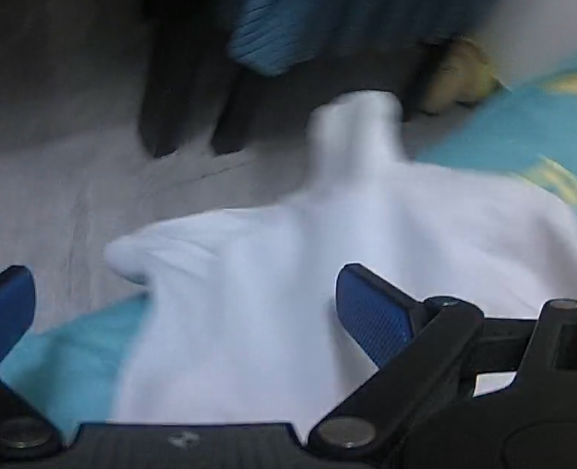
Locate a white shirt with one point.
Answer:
[327,269]

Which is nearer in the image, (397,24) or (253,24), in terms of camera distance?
(253,24)

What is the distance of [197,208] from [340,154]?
1.522 feet

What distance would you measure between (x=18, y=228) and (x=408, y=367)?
609mm

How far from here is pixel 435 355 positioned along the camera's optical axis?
0.271 ft

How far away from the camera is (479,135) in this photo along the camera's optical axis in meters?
0.345

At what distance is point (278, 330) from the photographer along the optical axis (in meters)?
0.191

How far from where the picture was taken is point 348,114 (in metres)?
0.281

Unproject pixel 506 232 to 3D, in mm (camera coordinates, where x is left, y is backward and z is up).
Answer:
(-94, -225, -2)

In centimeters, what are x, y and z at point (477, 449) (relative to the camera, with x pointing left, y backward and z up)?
(-2.3, -5.9, -2.6)

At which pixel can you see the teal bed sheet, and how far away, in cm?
(543, 127), 35.0 cm

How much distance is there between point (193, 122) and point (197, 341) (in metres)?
0.625

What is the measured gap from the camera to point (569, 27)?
2.658 feet

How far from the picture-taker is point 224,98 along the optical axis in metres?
0.768

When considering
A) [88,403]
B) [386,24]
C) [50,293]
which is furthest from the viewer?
[386,24]

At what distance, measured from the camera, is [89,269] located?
0.601 meters

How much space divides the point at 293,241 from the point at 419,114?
78.9 cm

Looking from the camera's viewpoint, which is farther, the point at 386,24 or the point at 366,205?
the point at 386,24

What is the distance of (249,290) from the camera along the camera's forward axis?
0.203 m
